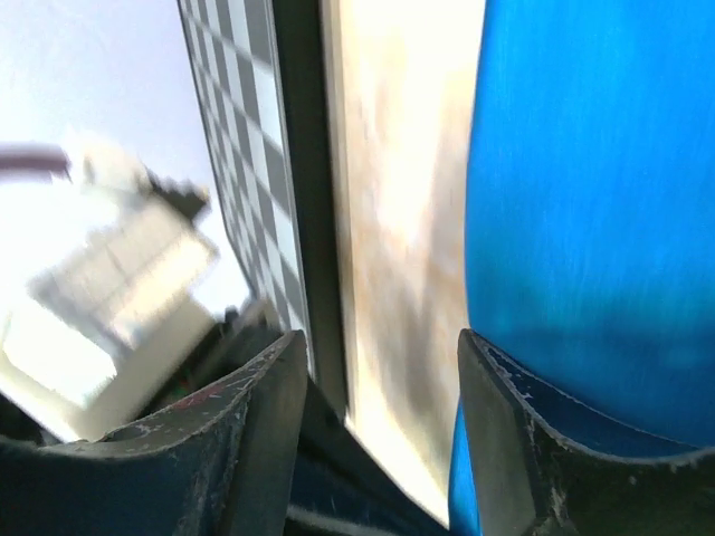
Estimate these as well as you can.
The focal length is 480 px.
the spot at (580, 255) depth - 3.8 inches
the spot at (238, 178) distance to camera - 14.5 inches
the spot at (651, 203) ↔ the spot at (275, 296) distance - 11.6 inches
straight-line distance the spot at (151, 195) to the spot at (580, 255) - 4.2 inches
the spot at (275, 296) distance to camera - 13.8 inches
3D distance between the spot at (261, 92) and the spot at (498, 430) - 7.6 inches
shallower of the spot at (498, 430) and the spot at (261, 92) - The spot at (498, 430)
sensor-to-spot at (151, 195) distance - 5.2 inches
